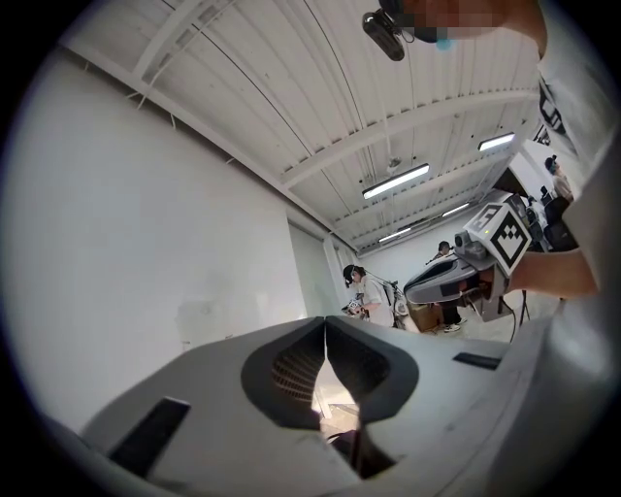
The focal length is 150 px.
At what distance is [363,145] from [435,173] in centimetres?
223.8

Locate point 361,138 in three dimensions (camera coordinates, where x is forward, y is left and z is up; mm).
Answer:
(1431, -486, 1205)

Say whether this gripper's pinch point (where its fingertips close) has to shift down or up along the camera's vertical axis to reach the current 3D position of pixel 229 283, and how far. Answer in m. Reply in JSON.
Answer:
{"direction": "down", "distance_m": 0.225}

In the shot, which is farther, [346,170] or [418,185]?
[418,185]

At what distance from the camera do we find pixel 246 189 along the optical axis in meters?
1.434

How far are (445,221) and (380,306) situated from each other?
4549 mm

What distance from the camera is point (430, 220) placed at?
13.233ft

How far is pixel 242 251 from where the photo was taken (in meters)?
1.101

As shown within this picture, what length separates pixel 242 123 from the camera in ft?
3.598

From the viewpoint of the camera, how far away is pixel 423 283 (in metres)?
0.173

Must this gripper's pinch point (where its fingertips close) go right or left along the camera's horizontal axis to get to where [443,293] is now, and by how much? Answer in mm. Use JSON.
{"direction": "right", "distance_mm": 153}

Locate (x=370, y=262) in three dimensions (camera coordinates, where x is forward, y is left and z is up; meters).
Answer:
(4.672, -1.698, -0.640)

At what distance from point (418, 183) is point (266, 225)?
3.238m

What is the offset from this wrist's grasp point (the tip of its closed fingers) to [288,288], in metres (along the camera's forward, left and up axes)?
(1.333, 0.317, -0.414)

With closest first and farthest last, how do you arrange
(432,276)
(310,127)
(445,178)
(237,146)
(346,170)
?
(432,276), (237,146), (310,127), (346,170), (445,178)

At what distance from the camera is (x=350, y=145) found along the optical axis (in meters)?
1.474

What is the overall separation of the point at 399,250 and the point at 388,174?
2.888m

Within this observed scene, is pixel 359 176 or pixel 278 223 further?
pixel 359 176

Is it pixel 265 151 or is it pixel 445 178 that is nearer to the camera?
pixel 265 151

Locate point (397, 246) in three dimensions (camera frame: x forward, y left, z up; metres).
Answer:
(4.458, -2.567, -0.092)

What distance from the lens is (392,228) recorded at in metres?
4.182

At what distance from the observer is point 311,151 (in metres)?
1.648

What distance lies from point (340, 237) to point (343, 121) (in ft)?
9.624

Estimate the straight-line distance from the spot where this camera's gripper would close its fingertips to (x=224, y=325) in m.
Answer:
0.699

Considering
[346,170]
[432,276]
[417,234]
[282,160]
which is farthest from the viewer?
[417,234]

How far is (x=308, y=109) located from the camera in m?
1.146

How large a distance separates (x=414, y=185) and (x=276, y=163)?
2.909 metres
